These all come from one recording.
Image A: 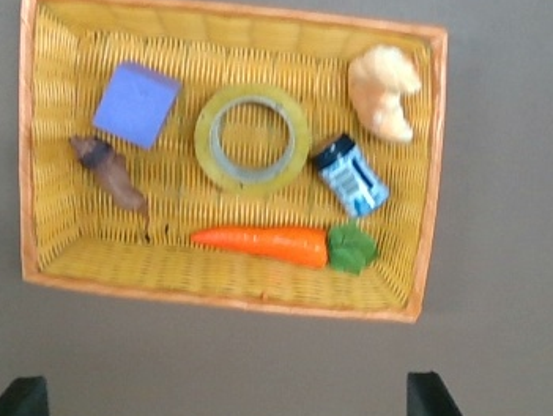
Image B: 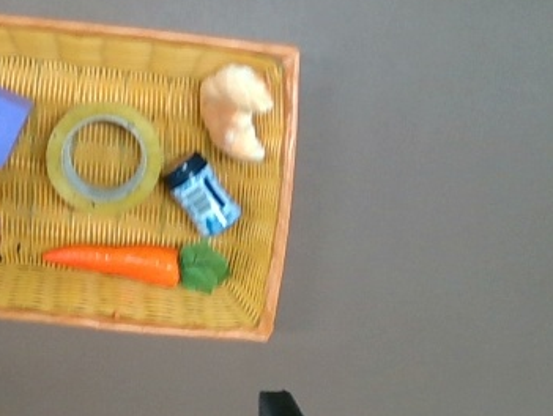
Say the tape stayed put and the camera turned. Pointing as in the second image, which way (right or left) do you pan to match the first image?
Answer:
left
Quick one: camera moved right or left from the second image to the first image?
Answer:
left
